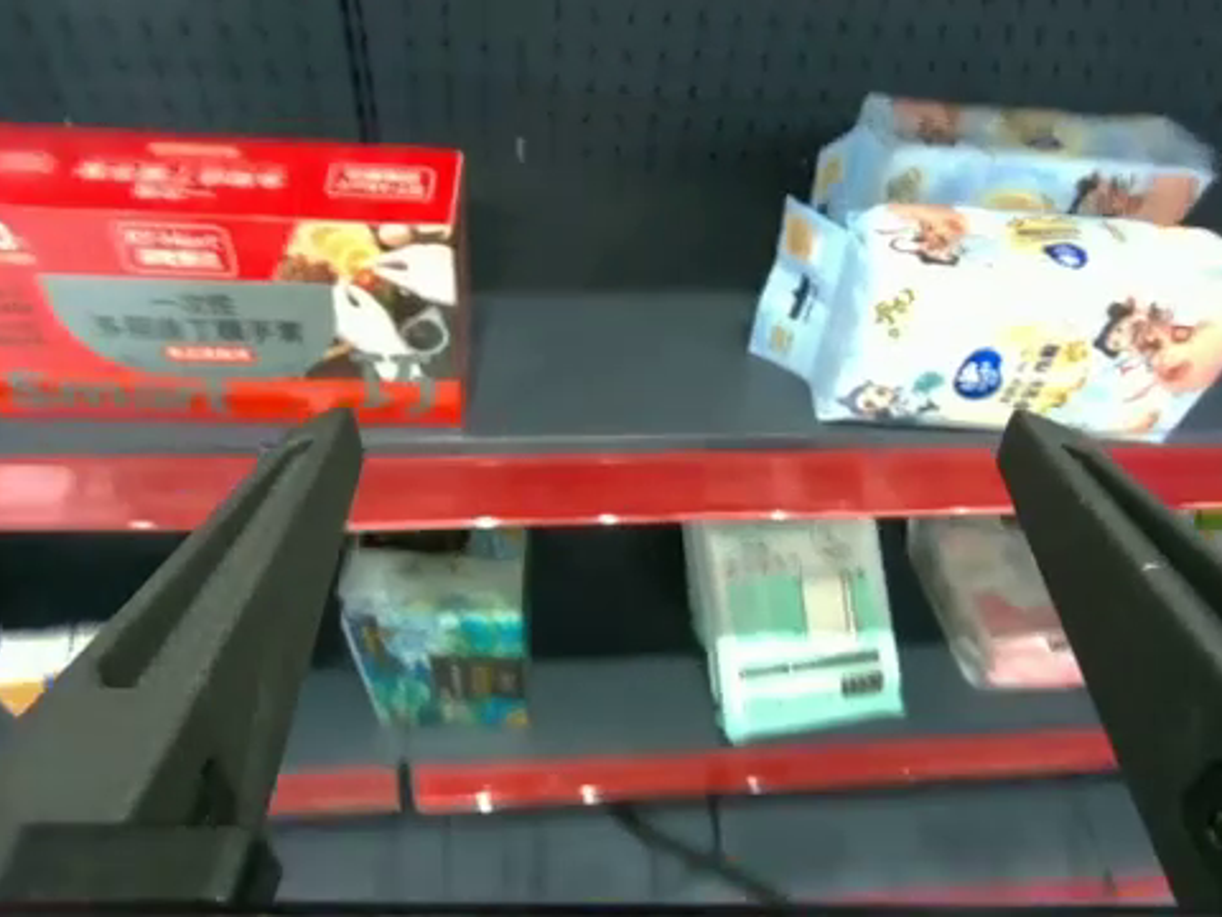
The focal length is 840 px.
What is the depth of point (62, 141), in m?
0.369
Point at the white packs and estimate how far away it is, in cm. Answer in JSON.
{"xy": [1006, 304], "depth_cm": 40.9}
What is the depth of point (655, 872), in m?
1.011
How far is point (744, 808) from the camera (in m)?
1.066
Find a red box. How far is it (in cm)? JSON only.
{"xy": [166, 268], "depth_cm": 36.1}
